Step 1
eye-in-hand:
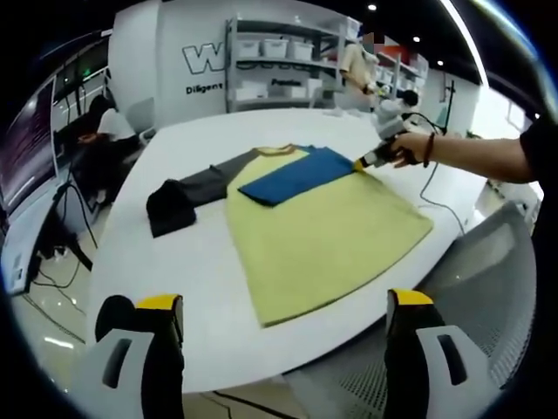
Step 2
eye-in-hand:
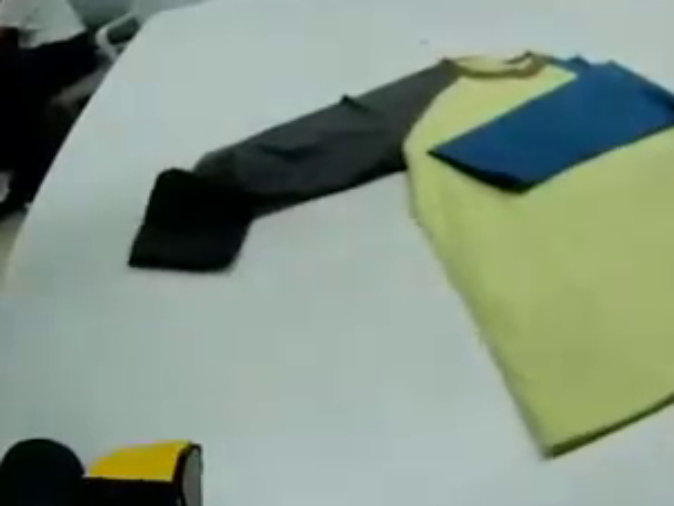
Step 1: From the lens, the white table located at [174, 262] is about 221 millimeters away.
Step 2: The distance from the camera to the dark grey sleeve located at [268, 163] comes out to 380 millimeters.
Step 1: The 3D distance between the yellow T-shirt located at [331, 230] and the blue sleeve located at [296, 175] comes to 167 millimeters.
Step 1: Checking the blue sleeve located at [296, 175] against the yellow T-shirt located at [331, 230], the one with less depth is the yellow T-shirt.
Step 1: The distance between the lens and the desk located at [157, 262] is 217 millimeters.
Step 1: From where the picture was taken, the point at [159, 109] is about 1813 millimeters away.
